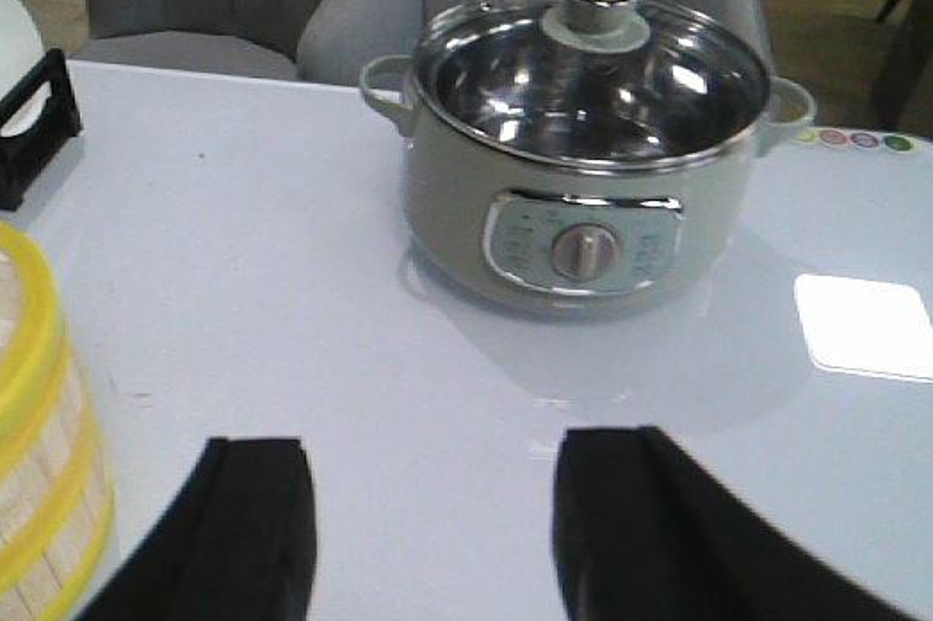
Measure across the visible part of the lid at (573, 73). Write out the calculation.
Physical size ≈ 23.7 cm
Opposite edges: (413, 73), (766, 73)
Size in the image = 766 - 413 = 353 px
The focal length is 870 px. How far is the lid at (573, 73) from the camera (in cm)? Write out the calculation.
Distance from the camera = focal length · physical size / size in the image = 870 · 23.7 / 353 = 58.4 cm
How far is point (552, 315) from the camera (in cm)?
61.9
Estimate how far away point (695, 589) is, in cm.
8.1
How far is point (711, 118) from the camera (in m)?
0.575
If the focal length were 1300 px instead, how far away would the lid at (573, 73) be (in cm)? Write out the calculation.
Distance from the camera = focal length · physical size / size in the image = 1300 · 23.7 / 353 = 87.3 cm
